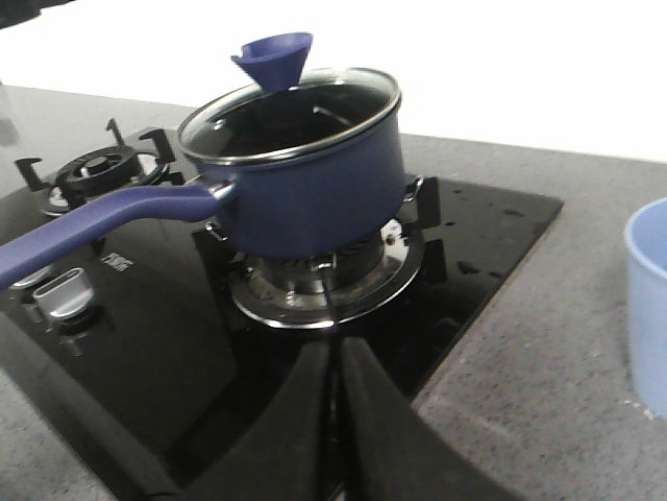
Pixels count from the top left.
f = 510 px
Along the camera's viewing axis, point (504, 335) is 36.0 cm out.
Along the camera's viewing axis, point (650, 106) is 47.8 cm out.
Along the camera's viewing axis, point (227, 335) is 41.2 cm out.
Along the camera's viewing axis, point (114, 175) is 67.4 cm out.
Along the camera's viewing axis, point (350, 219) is 35.2 cm out.
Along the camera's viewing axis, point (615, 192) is 47.3 cm out.
